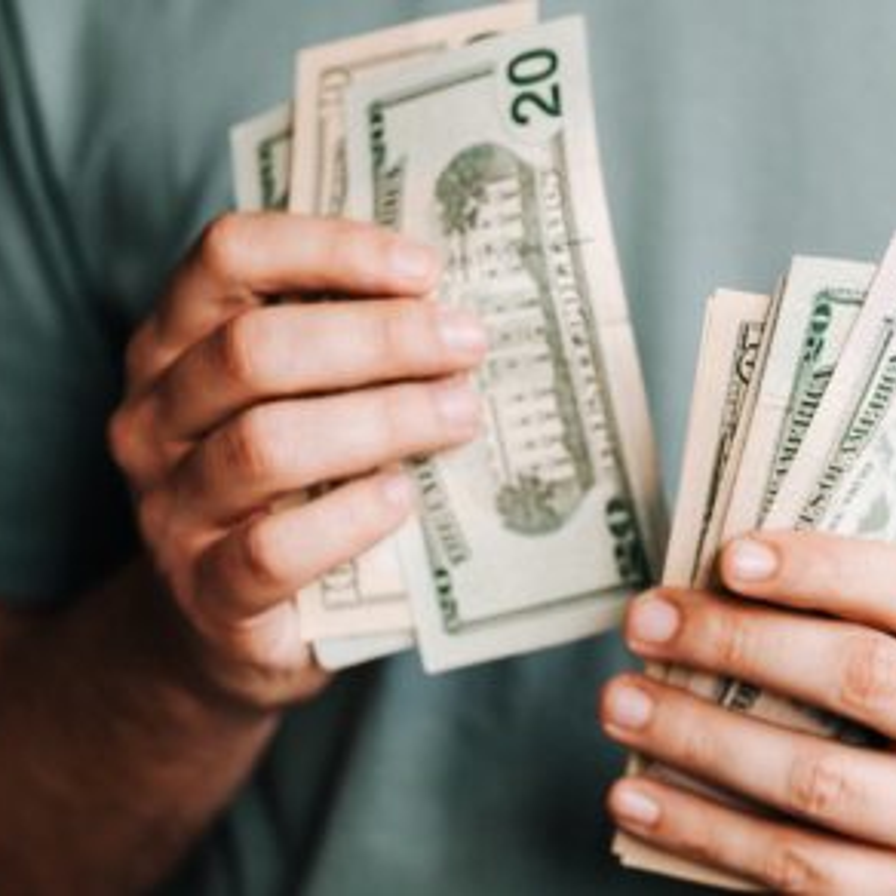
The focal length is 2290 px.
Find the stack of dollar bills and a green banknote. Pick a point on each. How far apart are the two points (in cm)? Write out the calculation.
Stack of dollar bills: pixel (872, 424), depth ≈ 52.9 cm
Green banknote: pixel (544, 363), depth ≈ 57.2 cm
Gap in the image plane ≈ 8.0 cm
Depth gap = 57.2 - 52.9 = 4.3 cm
Distance = sqrt(gap in the image plane^2 + depth gap^2) = sqrt(8.0^2 + 4.3^2) = 9.1 cm
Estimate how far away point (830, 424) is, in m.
0.530
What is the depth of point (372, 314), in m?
0.532
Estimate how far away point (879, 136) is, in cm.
58.1
